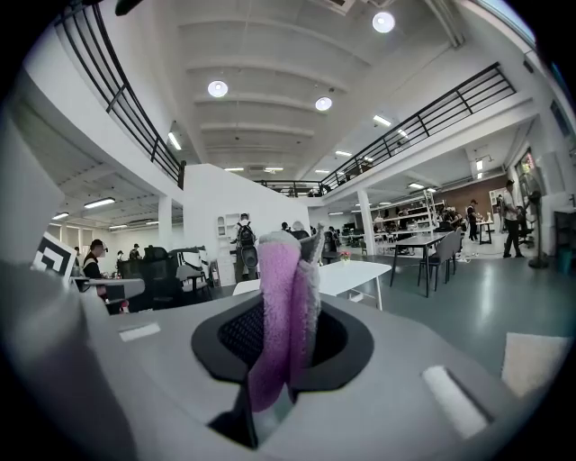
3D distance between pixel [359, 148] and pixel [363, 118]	3.2 meters
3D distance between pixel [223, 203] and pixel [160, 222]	1.8 meters
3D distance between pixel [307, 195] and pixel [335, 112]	4.2 meters
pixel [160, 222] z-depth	2.5 meters
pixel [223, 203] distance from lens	3.8 meters
